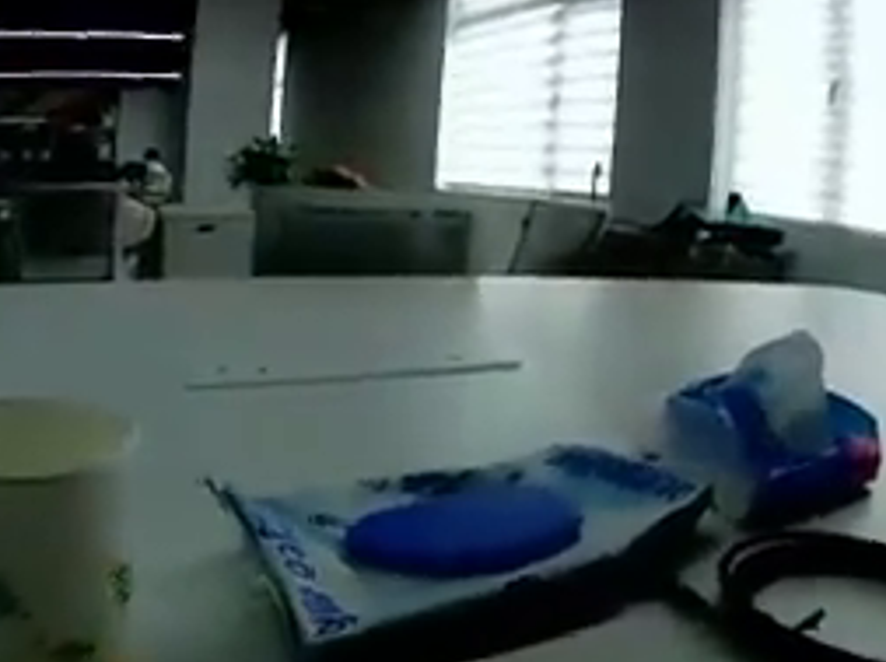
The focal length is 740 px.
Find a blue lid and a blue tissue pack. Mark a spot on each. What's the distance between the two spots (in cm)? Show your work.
Blue lid: pixel (492, 527), depth: about 30.7 cm
Blue tissue pack: pixel (358, 621), depth: about 23.8 cm
Offset across the image: about 5.0 cm
Depth offset = 30.7 - 23.8 = 6.9 cm
Distance = sqrt(offset across the image^2 + depth offset^2) = sqrt(5.0^2 + 6.9^2) = 8.5 cm
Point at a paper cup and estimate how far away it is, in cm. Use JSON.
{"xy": [54, 632], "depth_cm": 17.7}
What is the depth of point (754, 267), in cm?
263.6
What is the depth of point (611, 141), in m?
3.544
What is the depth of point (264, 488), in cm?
37.8
